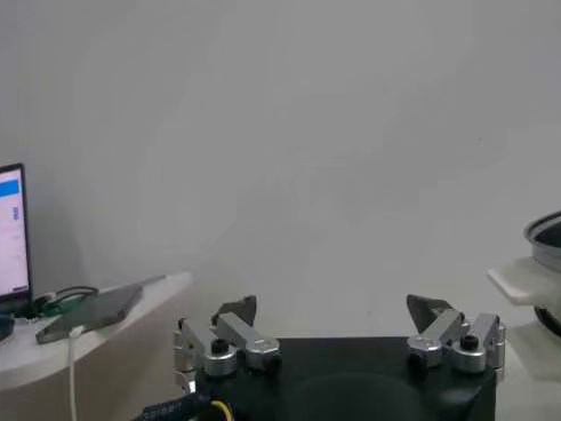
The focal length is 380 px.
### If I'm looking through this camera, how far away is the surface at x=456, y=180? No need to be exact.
60 cm

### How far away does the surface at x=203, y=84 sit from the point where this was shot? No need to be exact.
70 cm

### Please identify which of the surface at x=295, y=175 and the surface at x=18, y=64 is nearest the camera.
The surface at x=295, y=175

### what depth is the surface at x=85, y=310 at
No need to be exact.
46 cm

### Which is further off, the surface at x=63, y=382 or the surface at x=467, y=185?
The surface at x=63, y=382

